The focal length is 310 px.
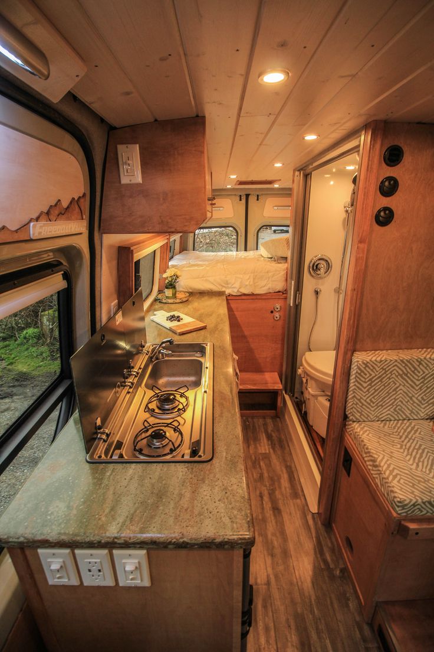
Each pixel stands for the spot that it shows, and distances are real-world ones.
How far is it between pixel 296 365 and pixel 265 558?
178cm

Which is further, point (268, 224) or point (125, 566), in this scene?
point (268, 224)

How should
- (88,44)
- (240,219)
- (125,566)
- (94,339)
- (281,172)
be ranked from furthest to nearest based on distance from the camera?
(240,219), (281,172), (94,339), (125,566), (88,44)

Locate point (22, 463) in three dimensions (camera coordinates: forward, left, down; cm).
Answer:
(124, 76, 54)

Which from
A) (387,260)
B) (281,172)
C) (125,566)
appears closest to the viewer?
(125,566)

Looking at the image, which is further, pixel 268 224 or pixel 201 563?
pixel 268 224

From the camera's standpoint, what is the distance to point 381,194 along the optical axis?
148cm

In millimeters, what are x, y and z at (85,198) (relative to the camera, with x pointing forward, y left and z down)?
(1228, 514, -498)

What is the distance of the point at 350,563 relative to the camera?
1753mm

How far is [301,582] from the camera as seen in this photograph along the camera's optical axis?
1.75 meters

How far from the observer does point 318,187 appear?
2752 mm

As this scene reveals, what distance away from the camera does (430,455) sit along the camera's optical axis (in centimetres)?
151

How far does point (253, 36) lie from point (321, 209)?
7.49 ft

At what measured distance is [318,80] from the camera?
95 centimetres

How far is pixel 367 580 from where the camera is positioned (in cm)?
156

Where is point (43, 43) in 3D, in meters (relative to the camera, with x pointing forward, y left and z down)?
(0.67, 0.37, -0.60)

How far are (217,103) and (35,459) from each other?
1.57 meters

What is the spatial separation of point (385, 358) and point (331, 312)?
1493mm

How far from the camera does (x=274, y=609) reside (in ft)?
5.39

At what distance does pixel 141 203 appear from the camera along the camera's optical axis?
1.38 metres

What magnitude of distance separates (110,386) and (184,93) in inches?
45.8

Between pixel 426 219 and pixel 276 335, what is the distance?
2010 millimetres

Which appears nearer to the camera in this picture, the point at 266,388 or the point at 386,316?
the point at 386,316
